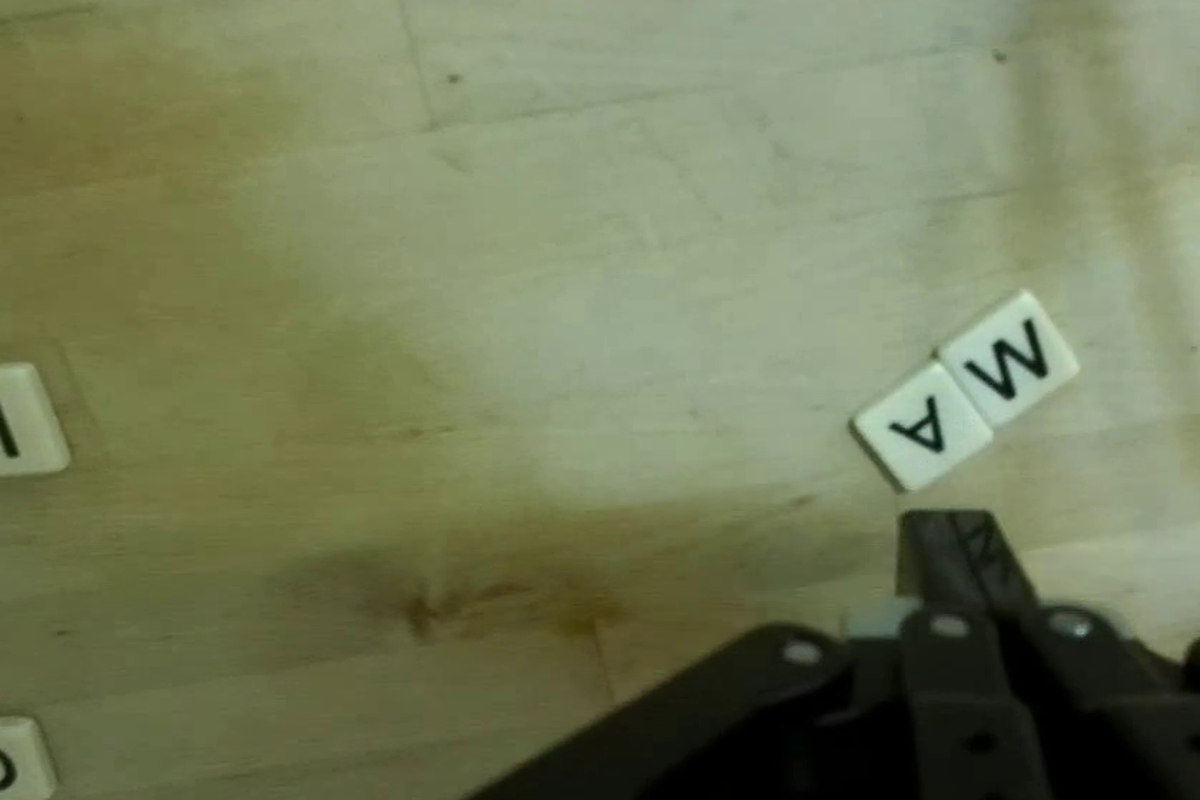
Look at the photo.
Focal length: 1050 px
Measured from the camera, the separate tile seen at 1008,359 is 186mm away.
To grasp the separate tile seen at 1008,359, the gripper must open about 19mm.
